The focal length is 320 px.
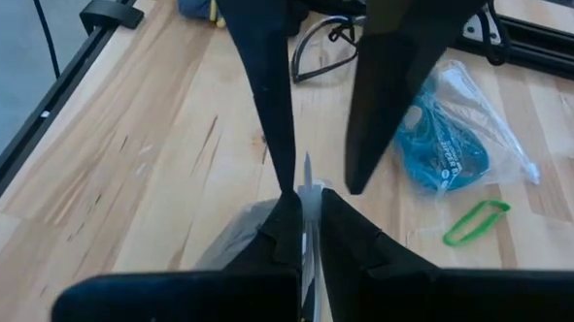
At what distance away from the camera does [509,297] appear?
0.037 metres

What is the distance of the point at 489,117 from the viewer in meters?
0.339

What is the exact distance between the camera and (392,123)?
3.65 inches

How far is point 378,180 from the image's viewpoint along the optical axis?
11.61 inches

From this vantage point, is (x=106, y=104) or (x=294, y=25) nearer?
(x=106, y=104)

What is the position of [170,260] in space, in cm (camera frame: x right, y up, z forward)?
(-8.5, -7.2, 22.8)

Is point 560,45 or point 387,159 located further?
point 560,45

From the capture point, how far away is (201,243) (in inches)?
9.37

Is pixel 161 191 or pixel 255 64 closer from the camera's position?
pixel 255 64

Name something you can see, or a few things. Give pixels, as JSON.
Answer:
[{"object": "single green band", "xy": [475, 221]}]

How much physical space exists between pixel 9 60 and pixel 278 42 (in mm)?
1566

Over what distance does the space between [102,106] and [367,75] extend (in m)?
0.266

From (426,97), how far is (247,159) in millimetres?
181

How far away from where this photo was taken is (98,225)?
230mm

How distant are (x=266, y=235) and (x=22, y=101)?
142.1 centimetres

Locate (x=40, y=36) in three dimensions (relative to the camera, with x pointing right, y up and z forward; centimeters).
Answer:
(-101.2, 51.2, 125.5)

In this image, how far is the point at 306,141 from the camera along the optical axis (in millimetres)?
303

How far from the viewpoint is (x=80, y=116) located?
270mm
